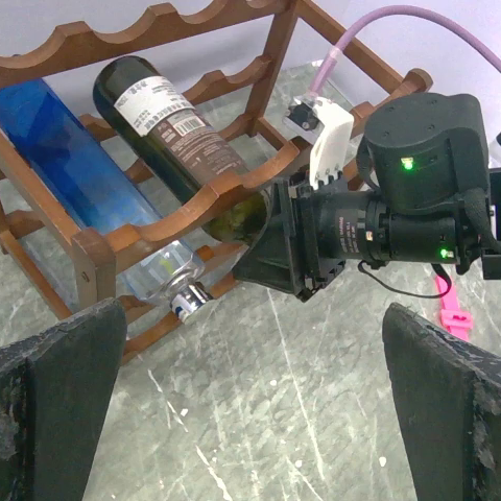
1. Identify whether the dark olive wine bottle located at (188, 156) is left or right of the gripper in the image.
left
2. How much lateral travel brings the tool tip in line with the blue bottle located at (98, 195), in centimetres? No need to be exact.
15 centimetres left
3. How far away is the scalloped rail located at (77, 47) from the hand's fingertips, in centimetres? No need to be exact.
around 37 centimetres
4. How far ahead of the fingertips, in the direction they point, is the dark olive wine bottle located at (188, 156), in centimetres? No need to be exact.
around 24 centimetres
5. Tool tip moves 50 centimetres along its heading. Still short of the blue bottle located at (98, 195) afterwards?
no
